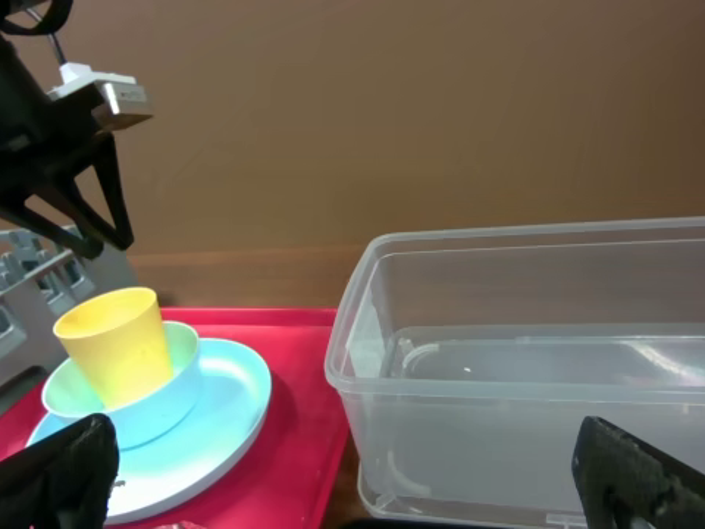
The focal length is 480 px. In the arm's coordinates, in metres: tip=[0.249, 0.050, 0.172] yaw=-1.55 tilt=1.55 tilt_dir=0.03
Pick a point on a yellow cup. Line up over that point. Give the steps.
Yellow cup: pixel (109, 331)
Spot straight below the gripper: below the picture
Error right in the picture ~ -0.182 m
Error up in the picture ~ 0.206 m
Picture right, in the arm's axes = (cos(yaw), sin(yaw)) = (cos(-1.55), sin(-1.55)) = (0.021, -1.000)
Picture up, in the arm's axes = (-sin(yaw), cos(yaw)) = (1.000, 0.021)
Move = error right * picture right + error up * picture up = -0.182 * (0.021, -1.000) + 0.206 * (1.000, 0.021) = (0.202, 0.186) m
Goal = tip + move = (0.249, 0.050) + (0.202, 0.186) = (0.451, 0.236) m
Length of the move = sqrt(0.202**2 + 0.186**2) = 0.275 m
Already lined up (within 0.02 m)? 0.275 >= 0.02, so no
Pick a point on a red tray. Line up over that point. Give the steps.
Red tray: pixel (272, 491)
Spot straight below the gripper: below the picture
Error right in the picture ~ -0.074 m
Error up in the picture ~ 0.138 m
Picture right, in the arm's axes = (cos(yaw), sin(yaw)) = (cos(-1.55), sin(-1.55)) = (0.021, -1.000)
Picture up, in the arm's axes = (-sin(yaw), cos(yaw)) = (1.000, 0.021)
Move = error right * picture right + error up * picture up = -0.074 * (0.021, -1.000) + 0.138 * (1.000, 0.021) = (0.136, 0.077) m
Goal = tip + move = (0.249, 0.050) + (0.136, 0.077) = (0.385, 0.127) m
Length of the move = sqrt(0.136**2 + 0.077**2) = 0.156 m
Already lined up (within 0.02 m)? 0.156 >= 0.02, so no
